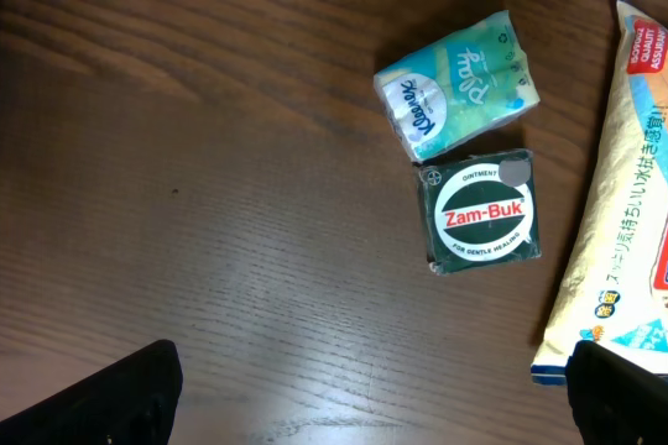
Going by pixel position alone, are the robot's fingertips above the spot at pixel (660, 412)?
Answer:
yes
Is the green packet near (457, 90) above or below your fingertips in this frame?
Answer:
above
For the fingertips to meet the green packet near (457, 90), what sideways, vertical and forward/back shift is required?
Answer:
44 millimeters right; 43 millimeters up; 142 millimeters forward
